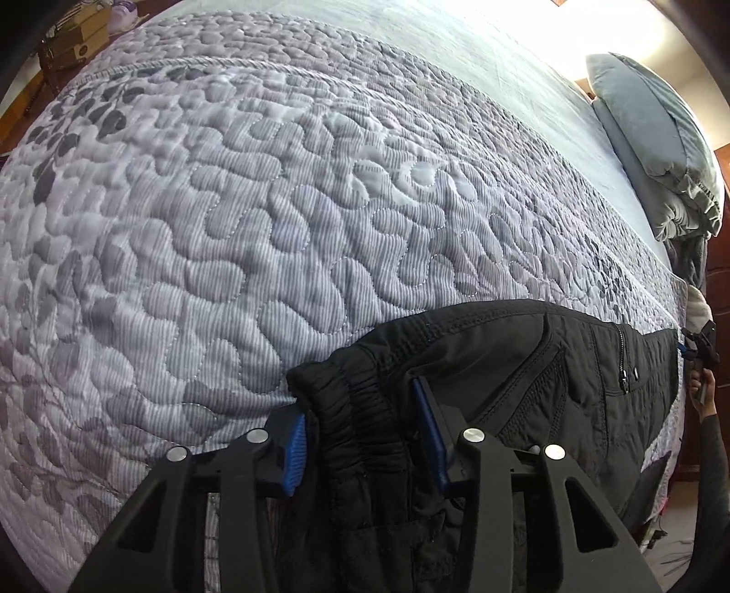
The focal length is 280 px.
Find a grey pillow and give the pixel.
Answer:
(656, 137)

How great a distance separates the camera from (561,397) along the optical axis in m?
0.144

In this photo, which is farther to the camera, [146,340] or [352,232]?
[352,232]

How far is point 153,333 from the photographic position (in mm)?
91

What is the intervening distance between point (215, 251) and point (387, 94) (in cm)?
18.2

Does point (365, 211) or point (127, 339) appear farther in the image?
point (365, 211)

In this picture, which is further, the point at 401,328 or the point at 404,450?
the point at 401,328

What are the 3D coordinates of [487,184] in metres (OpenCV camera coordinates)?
(0.094, -0.096, 0.185)

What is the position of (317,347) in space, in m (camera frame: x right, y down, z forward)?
(-0.020, 0.016, 0.116)

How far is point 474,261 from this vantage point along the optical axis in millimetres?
159

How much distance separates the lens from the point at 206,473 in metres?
0.058

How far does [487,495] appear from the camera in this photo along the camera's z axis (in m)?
0.050

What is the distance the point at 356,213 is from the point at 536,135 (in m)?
0.358

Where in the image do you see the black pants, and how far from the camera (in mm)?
(524, 365), 141 mm

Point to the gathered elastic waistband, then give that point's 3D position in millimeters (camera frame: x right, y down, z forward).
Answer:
(361,410), at (-1, 36, 97)

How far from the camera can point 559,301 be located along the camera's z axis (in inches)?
7.68

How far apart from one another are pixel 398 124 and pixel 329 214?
0.102 m

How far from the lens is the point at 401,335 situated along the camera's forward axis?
0.120 metres

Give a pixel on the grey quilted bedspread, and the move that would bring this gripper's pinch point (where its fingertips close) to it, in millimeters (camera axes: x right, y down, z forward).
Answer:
(273, 205), offset (-43, -85, -8)

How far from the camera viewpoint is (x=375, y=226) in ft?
0.459

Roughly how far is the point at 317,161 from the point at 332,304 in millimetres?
81
